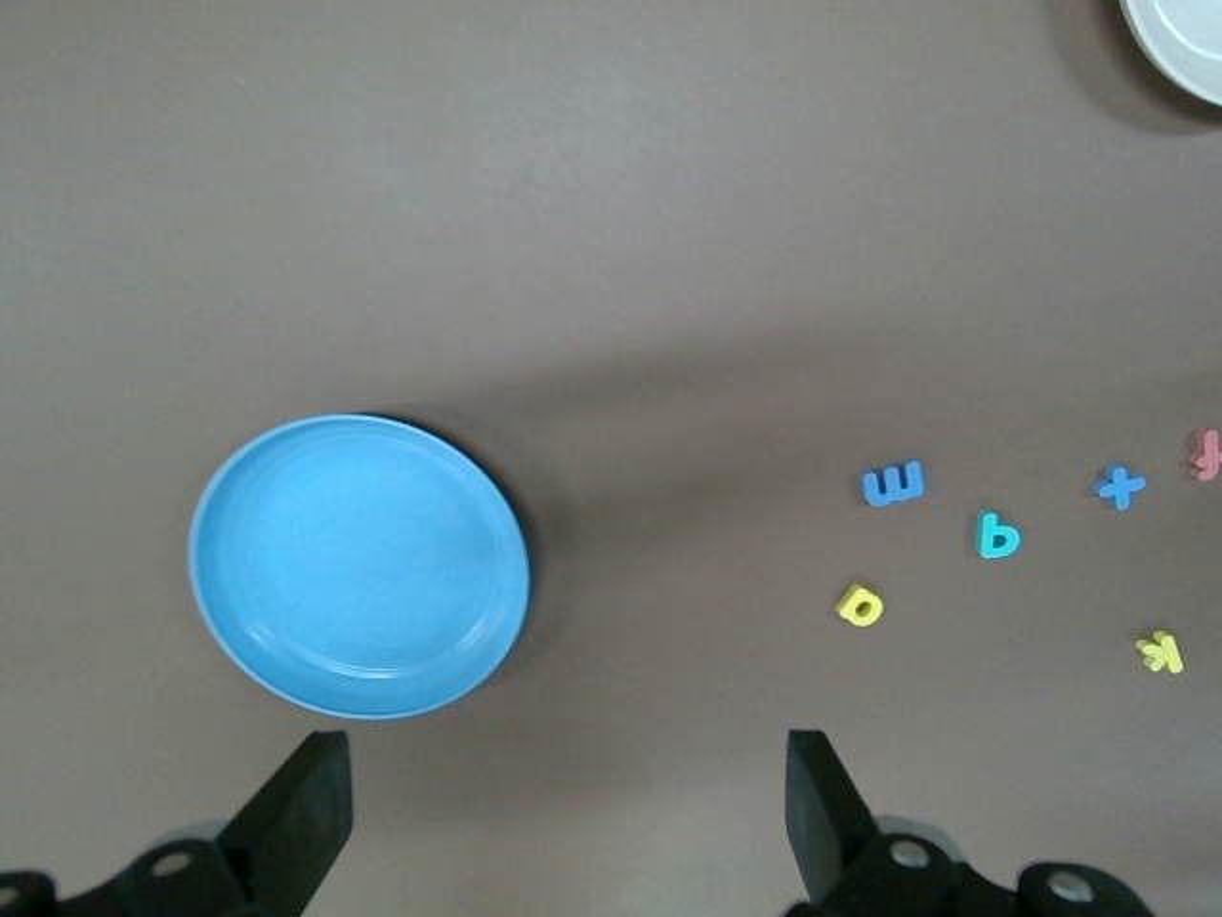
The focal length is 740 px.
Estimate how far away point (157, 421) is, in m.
0.43
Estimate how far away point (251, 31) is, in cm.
37.7
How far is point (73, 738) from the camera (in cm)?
48.8
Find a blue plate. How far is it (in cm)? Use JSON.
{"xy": [358, 558], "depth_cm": 45.7}
